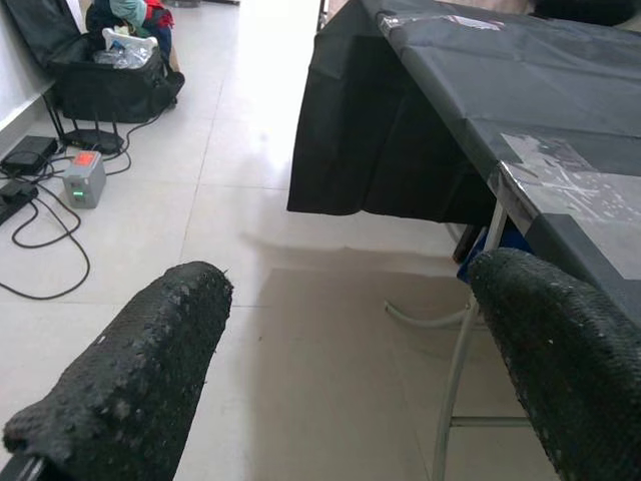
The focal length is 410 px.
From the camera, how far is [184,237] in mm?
1145

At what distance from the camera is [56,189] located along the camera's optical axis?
3.997ft

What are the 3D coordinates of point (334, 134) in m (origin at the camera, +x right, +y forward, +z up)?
(0.018, 0.862, 0.228)

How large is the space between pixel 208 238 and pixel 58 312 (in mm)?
402

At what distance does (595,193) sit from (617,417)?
24.2 cm

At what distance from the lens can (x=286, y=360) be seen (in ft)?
2.980

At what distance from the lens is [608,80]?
465 mm

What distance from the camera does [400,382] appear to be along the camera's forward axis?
92.4cm

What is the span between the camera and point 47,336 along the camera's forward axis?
850mm

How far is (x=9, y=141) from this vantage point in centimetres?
134.0

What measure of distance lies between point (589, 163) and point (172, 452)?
32.1 centimetres

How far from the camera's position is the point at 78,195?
115.6 centimetres

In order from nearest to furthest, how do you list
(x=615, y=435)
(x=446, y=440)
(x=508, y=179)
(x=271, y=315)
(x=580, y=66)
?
1. (x=615, y=435)
2. (x=508, y=179)
3. (x=580, y=66)
4. (x=446, y=440)
5. (x=271, y=315)

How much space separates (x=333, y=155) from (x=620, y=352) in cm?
86.1

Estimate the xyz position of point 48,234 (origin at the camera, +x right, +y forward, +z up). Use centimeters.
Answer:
(-73.9, 107.6, 2.0)

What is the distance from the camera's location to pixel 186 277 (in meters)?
0.084

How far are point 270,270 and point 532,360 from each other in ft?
3.443

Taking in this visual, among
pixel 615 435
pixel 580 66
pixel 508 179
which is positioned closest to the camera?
pixel 615 435

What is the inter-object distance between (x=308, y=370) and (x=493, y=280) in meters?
0.858

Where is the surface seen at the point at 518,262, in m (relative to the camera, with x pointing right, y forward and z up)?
(0.043, 0.090, -0.004)

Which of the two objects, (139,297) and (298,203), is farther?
(298,203)

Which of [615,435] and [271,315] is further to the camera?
[271,315]

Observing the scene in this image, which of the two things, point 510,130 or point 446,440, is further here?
point 446,440
